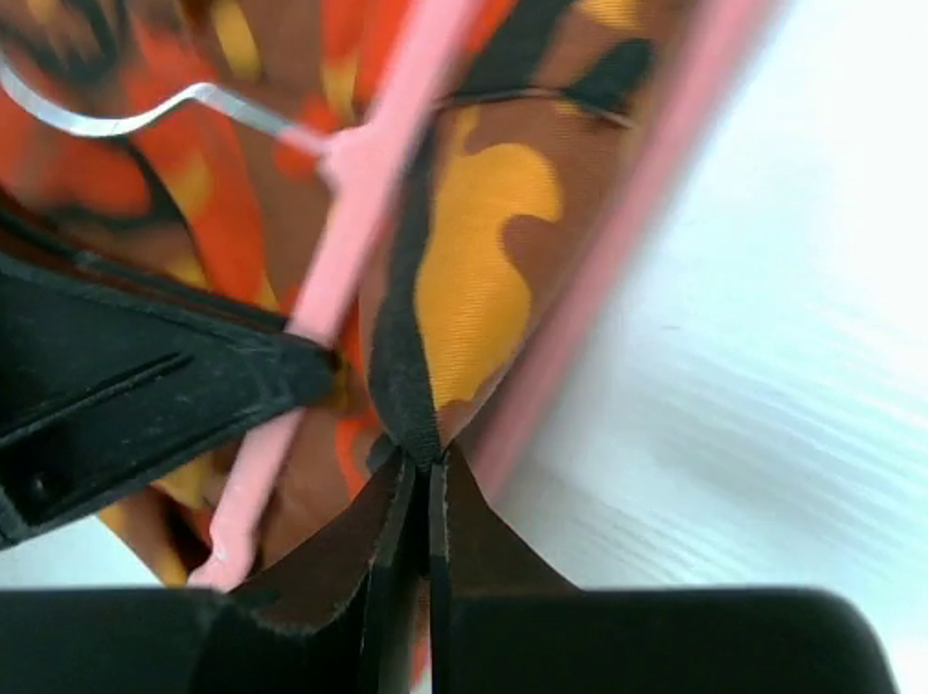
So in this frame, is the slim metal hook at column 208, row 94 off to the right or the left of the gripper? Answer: Left
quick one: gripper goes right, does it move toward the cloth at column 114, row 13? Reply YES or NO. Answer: NO
